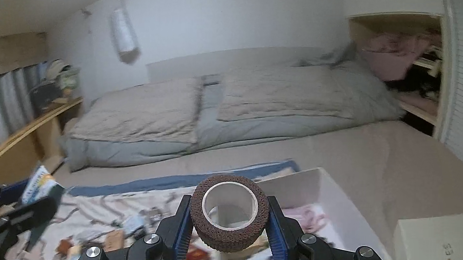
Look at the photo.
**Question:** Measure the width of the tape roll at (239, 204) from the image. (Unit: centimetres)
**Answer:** 4.0

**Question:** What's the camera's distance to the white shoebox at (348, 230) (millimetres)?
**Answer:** 335

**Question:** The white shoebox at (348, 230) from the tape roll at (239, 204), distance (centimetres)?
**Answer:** 34.4

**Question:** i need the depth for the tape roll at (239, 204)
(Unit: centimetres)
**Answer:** 12.1

